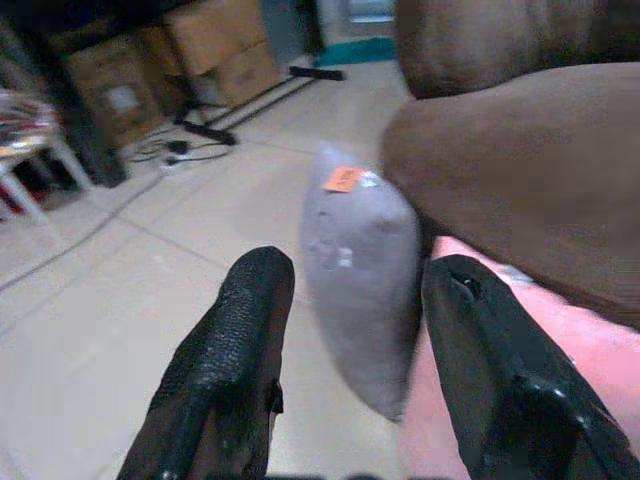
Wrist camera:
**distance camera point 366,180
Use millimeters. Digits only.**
525

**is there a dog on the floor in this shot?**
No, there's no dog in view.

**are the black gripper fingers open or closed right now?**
open

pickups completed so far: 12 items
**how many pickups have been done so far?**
12 items have been picked up so far.

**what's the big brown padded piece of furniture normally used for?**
sitting or lounging

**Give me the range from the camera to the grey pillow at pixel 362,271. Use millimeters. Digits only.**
516

